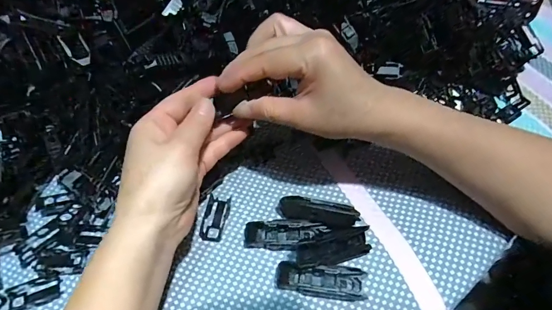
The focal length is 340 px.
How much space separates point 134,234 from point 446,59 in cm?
32.5

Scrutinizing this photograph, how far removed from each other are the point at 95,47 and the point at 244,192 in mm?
205

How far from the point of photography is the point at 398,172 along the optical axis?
1.036 ft

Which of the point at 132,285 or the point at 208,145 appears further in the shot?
the point at 208,145

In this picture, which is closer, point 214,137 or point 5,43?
point 214,137

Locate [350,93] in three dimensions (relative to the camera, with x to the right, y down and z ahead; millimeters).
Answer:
(48, -39, 223)

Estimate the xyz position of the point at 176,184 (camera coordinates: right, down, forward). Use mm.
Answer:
(-63, 19, 218)

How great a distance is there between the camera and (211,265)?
27.9cm

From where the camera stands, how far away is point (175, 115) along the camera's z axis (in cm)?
25.3

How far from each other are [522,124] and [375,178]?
0.542ft

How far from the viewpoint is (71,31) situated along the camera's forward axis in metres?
0.33

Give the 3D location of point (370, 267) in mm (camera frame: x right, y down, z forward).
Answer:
(75, 89, 274)

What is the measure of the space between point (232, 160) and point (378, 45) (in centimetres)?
19.1

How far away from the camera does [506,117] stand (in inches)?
13.26

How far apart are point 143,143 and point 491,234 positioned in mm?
277

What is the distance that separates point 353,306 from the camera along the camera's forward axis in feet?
0.85

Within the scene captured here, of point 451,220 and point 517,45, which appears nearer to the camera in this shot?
point 451,220

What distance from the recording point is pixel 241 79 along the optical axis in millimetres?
239

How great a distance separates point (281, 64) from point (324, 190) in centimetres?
13.1

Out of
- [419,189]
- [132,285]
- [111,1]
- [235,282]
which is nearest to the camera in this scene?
[132,285]

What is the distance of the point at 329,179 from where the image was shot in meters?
0.32

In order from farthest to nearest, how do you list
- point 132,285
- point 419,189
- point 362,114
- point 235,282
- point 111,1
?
point 111,1 → point 419,189 → point 235,282 → point 362,114 → point 132,285

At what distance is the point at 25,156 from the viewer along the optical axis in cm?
31.2
